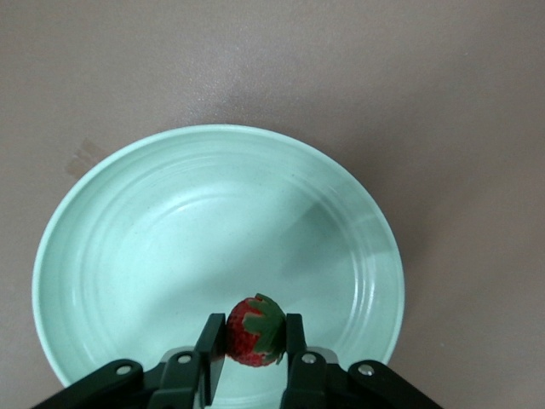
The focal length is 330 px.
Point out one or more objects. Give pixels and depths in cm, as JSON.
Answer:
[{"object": "pale mint-green plate", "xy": [101, 204], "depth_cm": 17.0}, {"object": "red strawberry", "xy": [243, 336], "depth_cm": 14.5}]

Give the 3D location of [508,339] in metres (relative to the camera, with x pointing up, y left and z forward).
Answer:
(-0.088, -0.157, 0.220)

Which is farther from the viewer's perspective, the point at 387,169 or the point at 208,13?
the point at 387,169

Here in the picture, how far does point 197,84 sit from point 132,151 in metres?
0.050

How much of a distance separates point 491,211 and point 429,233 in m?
0.040

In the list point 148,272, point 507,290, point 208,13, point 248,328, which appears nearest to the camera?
point 248,328

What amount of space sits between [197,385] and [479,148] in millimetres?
191

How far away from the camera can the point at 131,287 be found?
191 millimetres

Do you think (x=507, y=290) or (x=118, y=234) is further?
(x=507, y=290)

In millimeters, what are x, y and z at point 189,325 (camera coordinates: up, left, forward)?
(-71, 52, 198)

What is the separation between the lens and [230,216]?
7.33 inches

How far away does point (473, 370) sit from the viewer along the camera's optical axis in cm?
22.4

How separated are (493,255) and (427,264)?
0.042 meters

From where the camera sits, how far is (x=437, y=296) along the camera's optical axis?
211 millimetres

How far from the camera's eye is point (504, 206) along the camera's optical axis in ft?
0.655

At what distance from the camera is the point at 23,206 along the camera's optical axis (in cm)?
18.4

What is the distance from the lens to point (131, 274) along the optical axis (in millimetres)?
190

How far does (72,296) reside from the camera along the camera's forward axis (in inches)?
7.10
